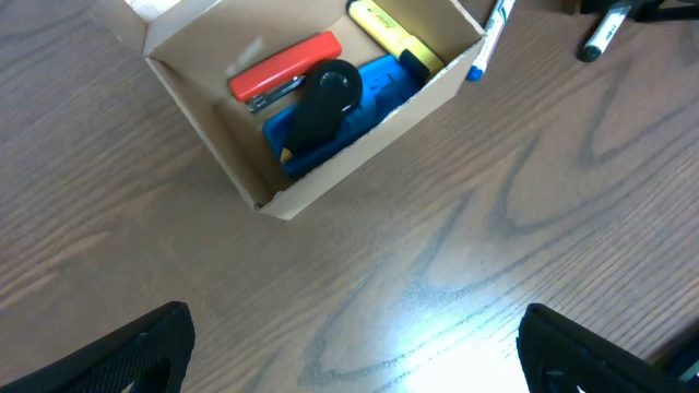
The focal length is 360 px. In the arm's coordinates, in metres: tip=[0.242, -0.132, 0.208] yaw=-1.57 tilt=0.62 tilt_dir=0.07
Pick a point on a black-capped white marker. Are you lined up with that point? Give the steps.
Black-capped white marker: at (593, 49)
Where the gripper would land if lowered vertically: (362, 276)
Gap right in the image ~ 0.205 m
Gap up in the image ~ 0.201 m
Image right, in the arm's axes = (cos(yaw), sin(yaw)) = (cos(-1.57), sin(-1.57)) = (0.001, -1.000)
Image up, in the arm's axes = (-sin(yaw), cos(yaw)) = (1.000, 0.001)
Move = gap right * image right + gap up * image up = 0.205 * (0.001, -1.000) + 0.201 * (1.000, 0.001) = (0.201, -0.205) m
Goal = tip + move = (0.242, -0.132) + (0.201, -0.205) = (0.443, -0.337) m
Distance to move = sqrt(0.201**2 + (-0.205)**2) = 0.287 m
Lined up (within 0.02 m)? 0.287 >= 0.02, so no
